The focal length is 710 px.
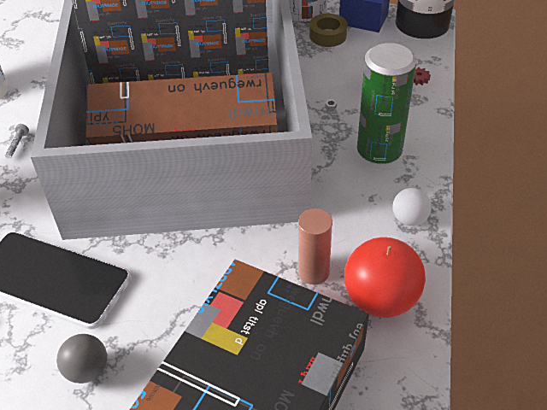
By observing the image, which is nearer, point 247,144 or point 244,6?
point 247,144

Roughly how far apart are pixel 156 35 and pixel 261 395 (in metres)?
0.426

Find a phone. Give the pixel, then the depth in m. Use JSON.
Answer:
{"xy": [51, 279], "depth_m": 0.700}

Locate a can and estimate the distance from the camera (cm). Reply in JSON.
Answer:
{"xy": [385, 102], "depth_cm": 73.6}

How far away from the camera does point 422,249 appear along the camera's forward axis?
0.725 meters

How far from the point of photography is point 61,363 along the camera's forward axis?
609 millimetres

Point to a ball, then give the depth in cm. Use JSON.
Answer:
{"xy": [81, 358], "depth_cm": 60.5}

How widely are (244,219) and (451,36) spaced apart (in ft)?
1.432

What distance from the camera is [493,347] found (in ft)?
5.180

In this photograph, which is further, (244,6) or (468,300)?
(468,300)

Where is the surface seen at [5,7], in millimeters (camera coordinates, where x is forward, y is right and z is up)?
(1043, -390, 288)

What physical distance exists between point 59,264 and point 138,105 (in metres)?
0.186

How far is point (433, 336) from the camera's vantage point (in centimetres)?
65.6

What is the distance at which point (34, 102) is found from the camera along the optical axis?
0.896 m

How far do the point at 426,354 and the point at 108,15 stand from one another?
1.579 ft

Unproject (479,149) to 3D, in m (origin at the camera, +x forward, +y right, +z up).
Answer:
(2.005, 0.588, 0.157)

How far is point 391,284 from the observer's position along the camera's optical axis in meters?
0.623

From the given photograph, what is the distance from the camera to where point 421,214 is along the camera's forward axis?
2.364 ft

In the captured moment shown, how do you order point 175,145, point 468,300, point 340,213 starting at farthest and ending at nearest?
point 468,300, point 340,213, point 175,145

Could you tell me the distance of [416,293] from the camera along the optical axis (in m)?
0.635
